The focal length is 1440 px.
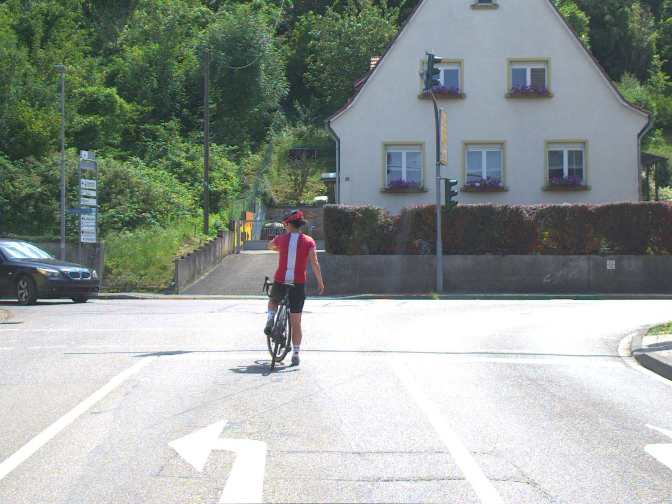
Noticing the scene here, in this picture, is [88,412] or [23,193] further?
[23,193]

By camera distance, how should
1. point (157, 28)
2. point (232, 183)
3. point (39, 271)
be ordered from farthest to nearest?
point (157, 28) > point (232, 183) > point (39, 271)

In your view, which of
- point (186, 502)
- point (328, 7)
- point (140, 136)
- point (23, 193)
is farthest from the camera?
point (328, 7)

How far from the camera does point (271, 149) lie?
71.4 metres

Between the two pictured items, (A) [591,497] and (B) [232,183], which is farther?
(B) [232,183]

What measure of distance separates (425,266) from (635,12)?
3832 cm

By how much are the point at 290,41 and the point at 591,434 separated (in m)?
64.7

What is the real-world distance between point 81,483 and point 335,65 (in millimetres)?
68686

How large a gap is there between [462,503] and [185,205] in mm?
43148

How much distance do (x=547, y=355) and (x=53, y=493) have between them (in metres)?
9.85

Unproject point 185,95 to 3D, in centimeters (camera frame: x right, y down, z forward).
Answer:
(-688, -708, 6570)

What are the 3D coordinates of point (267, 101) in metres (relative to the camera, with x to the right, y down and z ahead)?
(-3.14, -6.84, 65.62)

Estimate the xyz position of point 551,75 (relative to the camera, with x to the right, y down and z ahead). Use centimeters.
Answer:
(756, -617, 5067)

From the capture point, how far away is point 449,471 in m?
8.96

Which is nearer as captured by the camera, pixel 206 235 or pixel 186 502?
pixel 186 502

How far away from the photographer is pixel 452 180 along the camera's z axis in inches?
1802

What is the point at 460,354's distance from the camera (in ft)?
55.9

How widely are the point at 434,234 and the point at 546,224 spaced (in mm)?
3134

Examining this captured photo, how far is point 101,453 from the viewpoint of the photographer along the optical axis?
944 centimetres

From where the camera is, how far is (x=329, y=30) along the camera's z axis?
236 feet

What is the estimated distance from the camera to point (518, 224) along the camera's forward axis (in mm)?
40379

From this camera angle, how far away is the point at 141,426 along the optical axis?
10687mm

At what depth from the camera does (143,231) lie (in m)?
43.6
